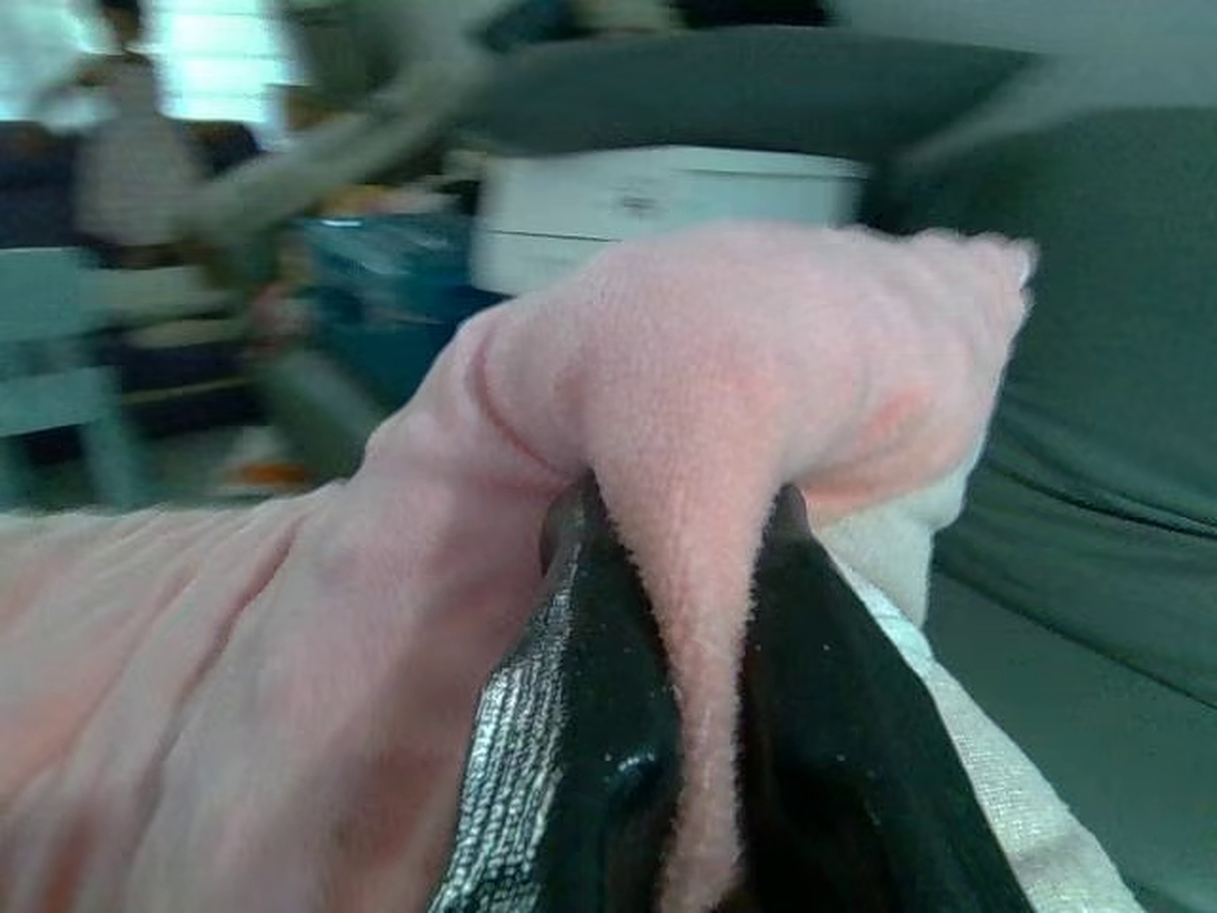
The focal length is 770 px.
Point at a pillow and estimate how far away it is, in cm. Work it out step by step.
Pixel: (753, 86)
Edge pixels: (484, 87), (984, 98)
Size in the image = sqrt((984 - 484)^2 + (98 - 87)^2) = 500 px
Actual size: about 61.7 cm
Depth = focal length * actual size / size in the image = 770 * 61.7 / 500 = 95.0 cm
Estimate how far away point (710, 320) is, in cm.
8.0
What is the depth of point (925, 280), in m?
0.121
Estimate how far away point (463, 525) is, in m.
0.111
